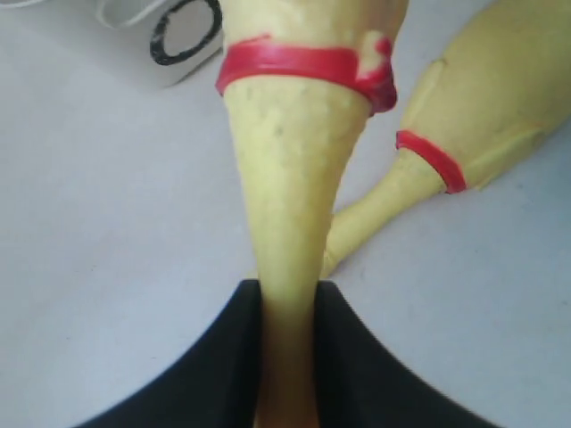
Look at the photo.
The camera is 32.5 cm above the table.
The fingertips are 20.4 cm off the table.
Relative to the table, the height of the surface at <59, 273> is 0.0 cm.
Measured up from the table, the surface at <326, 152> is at 22.6 cm.
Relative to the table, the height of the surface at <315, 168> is 22.7 cm.
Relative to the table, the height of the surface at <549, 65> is 6.8 cm.
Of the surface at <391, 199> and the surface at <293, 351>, the surface at <293, 351> is higher.
